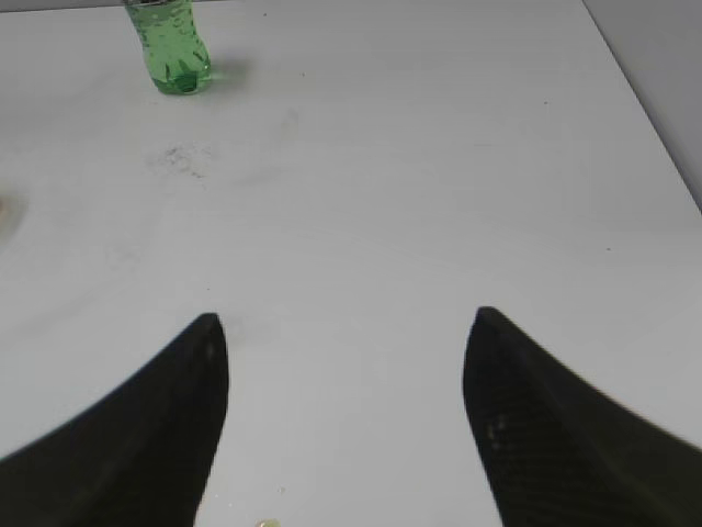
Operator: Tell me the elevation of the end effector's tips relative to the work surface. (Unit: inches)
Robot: 8.8
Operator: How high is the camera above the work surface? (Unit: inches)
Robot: 13.3
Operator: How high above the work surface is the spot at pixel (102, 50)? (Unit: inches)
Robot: 0.0
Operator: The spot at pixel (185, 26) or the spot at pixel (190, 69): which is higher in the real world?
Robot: spot at pixel (185, 26)
